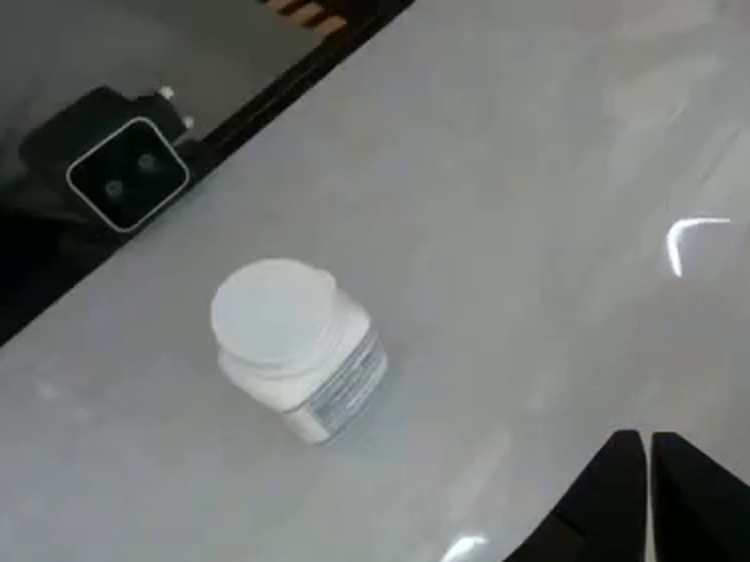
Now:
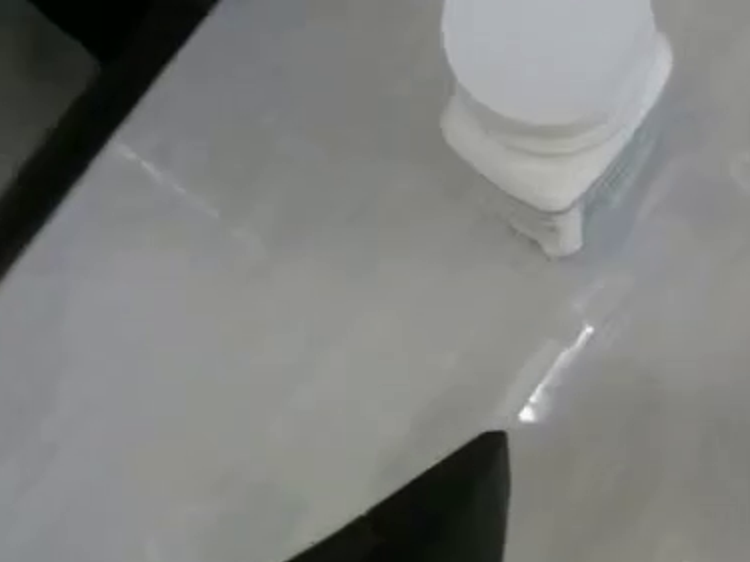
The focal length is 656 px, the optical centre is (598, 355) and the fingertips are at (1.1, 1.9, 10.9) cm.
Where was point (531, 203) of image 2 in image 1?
[273, 407]
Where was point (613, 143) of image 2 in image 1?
[324, 371]
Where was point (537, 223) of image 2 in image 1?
[286, 419]
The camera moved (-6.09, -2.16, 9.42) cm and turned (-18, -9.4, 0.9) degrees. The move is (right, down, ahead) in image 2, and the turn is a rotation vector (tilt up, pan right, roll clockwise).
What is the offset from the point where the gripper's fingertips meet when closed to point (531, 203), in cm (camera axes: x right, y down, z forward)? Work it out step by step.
Same point in image 1: (273, 407)
Lens distortion: small
With the camera's turn undone = (273, 407) rotated by (18, 9.4, -0.9) degrees = (392, 205)
Disparity in x = 392 - 531 = -139 px
Pixels from centre = 392 - 598 = -206 px
Depth = (focal length * move right - pixels from centre * move ahead) / disparity = (656 * (-6.09) - (-206) * 9.42) / (-139) = (-3995.04 - (-1940.52)) / (-139) = -2054.52 / (-139) = 14.8 cm
Right of the camera = (x - centre x) * depth / focal length = (531 - 598) * 14.8 / 656 = -1.5 cm
Down from the camera = (y - centre y) * depth / focal length = (203 - 355) * 14.8 / 656 = -3.4 cm
From the fingertips = (right, down, depth) - fingertips = (-1.5, -3.4, 14.8) - (1.1, 1.9, 10.9) = (-2.6, -5.3, 3.9) cm
Is that point where the fingertips would close? no
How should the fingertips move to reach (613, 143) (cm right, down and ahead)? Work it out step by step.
Same point in image 1: (324, 371)
Lens distortion: small
With the camera's turn undone = (324, 371) rotated by (18, 9.4, -0.9) degrees = (434, 167)
Disparity in x = 434 - 613 = -179 px
Pixels from centre = 434 - 598 = -164 px
Depth = (focal length * move right - pixels from centre * move ahead) / disparity = (656 * (-6.09) - (-164) * 9.42) / (-179) = (-3995.04 - (-1544.88)) / (-179) = -2450.16 / (-179) = 13.7 cm
Right of the camera = (x - centre x) * depth / focal length = (613 - 598) * 13.7 / 656 = 0.3 cm
Down from the camera = (y - centre y) * depth / focal length = (143 - 355) * 13.7 / 656 = -4.4 cm
From the fingertips = (right, down, depth) - fingertips = (0.3, -4.4, 13.7) - (1.1, 1.9, 10.9) = (-0.8, -6.3, 2.8) cm
Is that point where the fingertips would close? no
